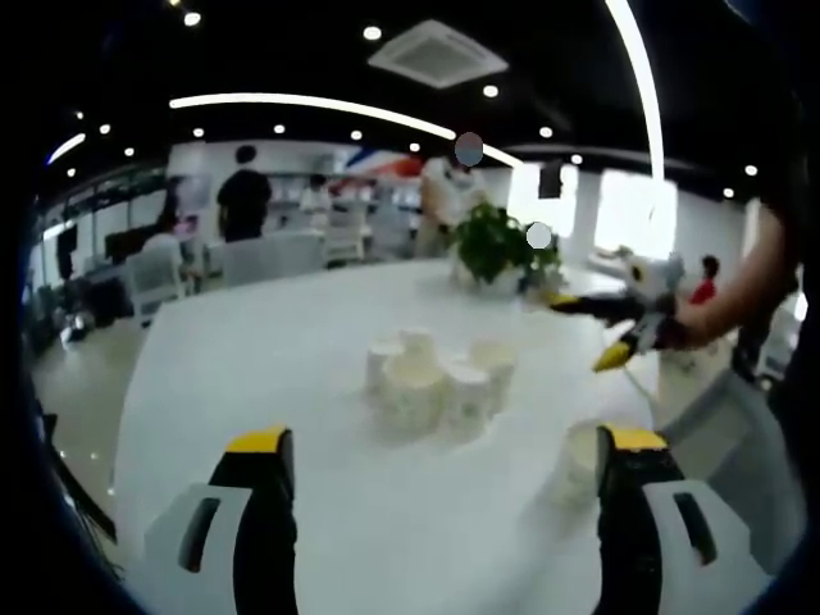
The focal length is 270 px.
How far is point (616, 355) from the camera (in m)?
0.251
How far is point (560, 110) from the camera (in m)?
2.815
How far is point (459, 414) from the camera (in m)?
0.310
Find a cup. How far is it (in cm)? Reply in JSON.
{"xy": [493, 358], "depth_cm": 35.9}
